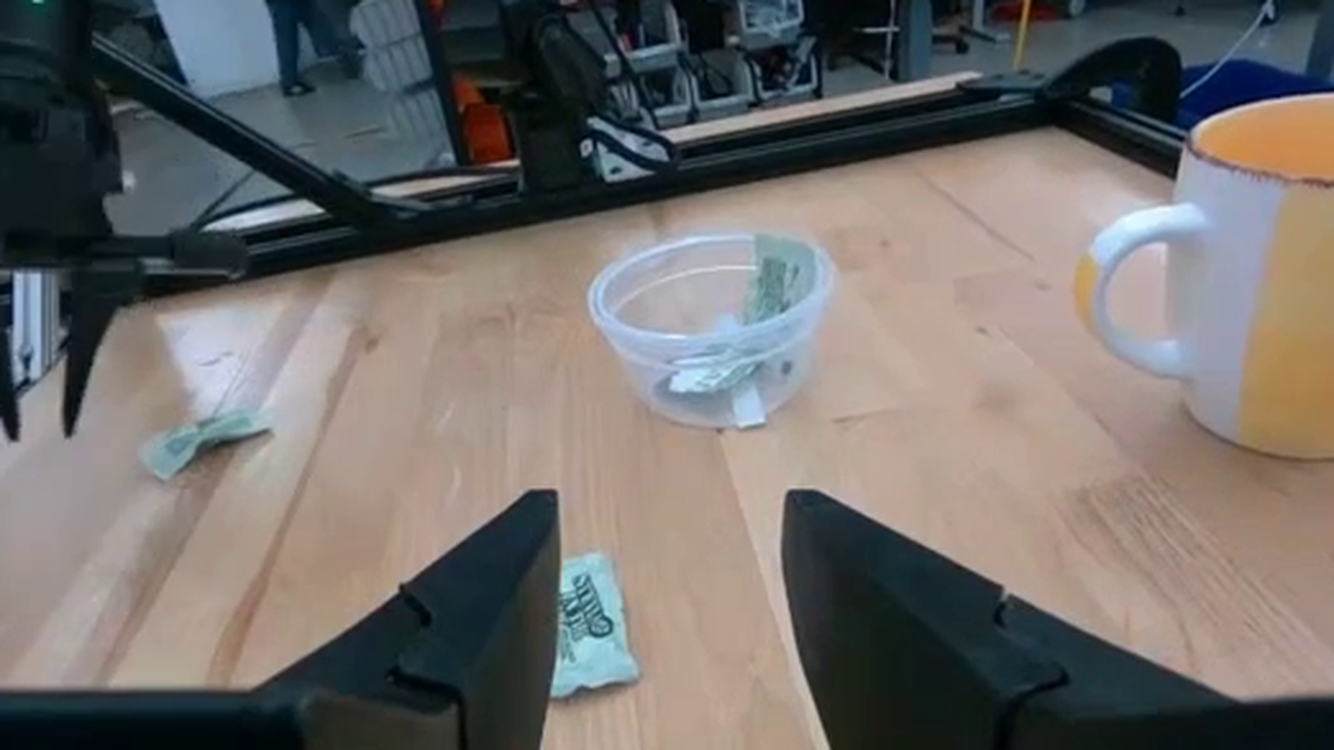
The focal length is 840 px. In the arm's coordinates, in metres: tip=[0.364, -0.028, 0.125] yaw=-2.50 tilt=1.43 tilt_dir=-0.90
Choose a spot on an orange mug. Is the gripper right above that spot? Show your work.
Orange mug: at (1289, 275)
Going straight down, the gripper lands: below the picture
Error right in the picture ≈ 0.190 m
Error up in the picture ≈ 0.143 m
Picture right, in the arm's axes = (cos(yaw), sin(yaw)) = (cos(-2.50), sin(-2.50)) = (-0.801, -0.598)
Picture up, in the arm's axes = (-sin(yaw), cos(yaw)) = (0.598, -0.801)
Move = error right × picture right + error up × picture up = 0.190 × (-0.801, -0.598) + 0.143 × (0.598, -0.801) = (-0.067, -0.228) m
Target = tip + move = (0.364, -0.028) + (-0.067, -0.228) = (0.297, -0.256) m
Distance to move = √((-0.067)² + (-0.228)²) = 0.238 m
Lined up (within 0.02 m)? 0.238 ≥ 0.02, so no
